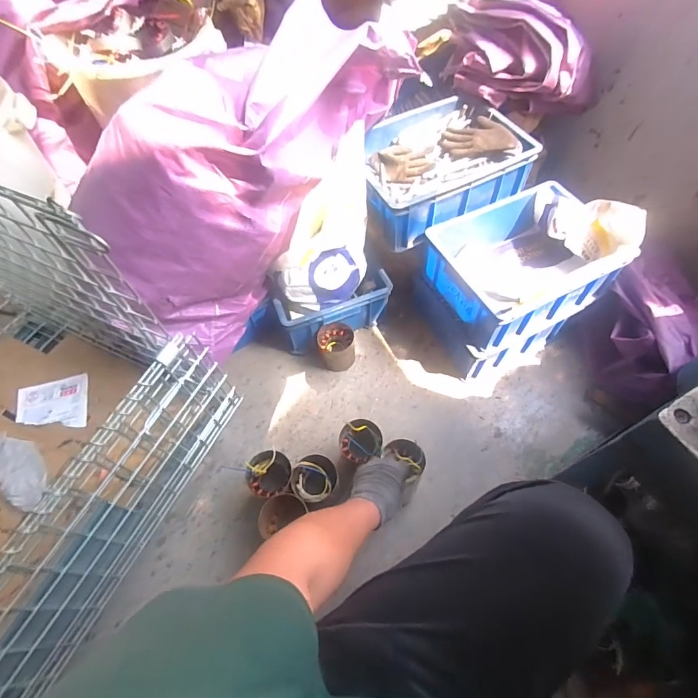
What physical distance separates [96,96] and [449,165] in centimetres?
91.1

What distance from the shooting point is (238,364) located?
1063mm

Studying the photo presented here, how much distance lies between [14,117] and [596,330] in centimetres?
140.0

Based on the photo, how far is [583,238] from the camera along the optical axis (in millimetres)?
944

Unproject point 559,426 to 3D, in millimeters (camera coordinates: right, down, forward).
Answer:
(516, 188, 958)

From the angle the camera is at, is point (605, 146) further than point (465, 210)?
Yes

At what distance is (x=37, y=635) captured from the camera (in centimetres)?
58.8

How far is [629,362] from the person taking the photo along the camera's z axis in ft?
2.872

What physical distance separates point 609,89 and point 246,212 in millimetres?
1083

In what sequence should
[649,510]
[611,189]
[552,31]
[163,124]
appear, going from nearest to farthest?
[163,124]
[649,510]
[552,31]
[611,189]

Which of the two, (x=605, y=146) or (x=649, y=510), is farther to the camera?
(x=605, y=146)

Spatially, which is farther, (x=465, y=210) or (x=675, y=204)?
(x=675, y=204)

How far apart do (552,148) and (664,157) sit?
323 millimetres

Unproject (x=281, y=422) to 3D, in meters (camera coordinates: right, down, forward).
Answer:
(-0.162, 0.178, 0.986)

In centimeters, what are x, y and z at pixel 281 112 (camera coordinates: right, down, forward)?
(-10.5, -37.2, 63.2)

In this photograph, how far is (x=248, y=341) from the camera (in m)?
1.094

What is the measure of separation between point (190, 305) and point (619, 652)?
40.30 inches

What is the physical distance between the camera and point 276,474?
0.910 metres

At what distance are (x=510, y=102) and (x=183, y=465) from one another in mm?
1204

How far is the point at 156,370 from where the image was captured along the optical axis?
25.20 inches

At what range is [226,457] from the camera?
3.088 feet

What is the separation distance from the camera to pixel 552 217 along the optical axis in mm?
983

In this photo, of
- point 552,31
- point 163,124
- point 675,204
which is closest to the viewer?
point 163,124
